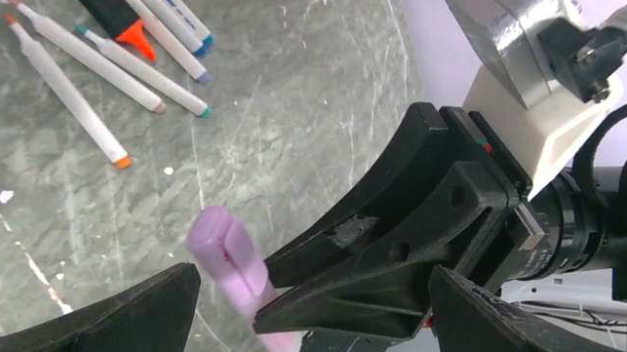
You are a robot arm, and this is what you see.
In this image, the white pen at pixel (33, 50) sits on the gripper's left.
Relative to the jaws, the side-to-side position of the pink highlighter at pixel (219, 243) is 36mm left.
Along where the gripper points, the separation between its tips and the white pen at pixel (33, 50) is 171mm.
The pink highlighter at pixel (219, 243) lies ahead of the gripper tips, along the gripper axis, by 15mm.
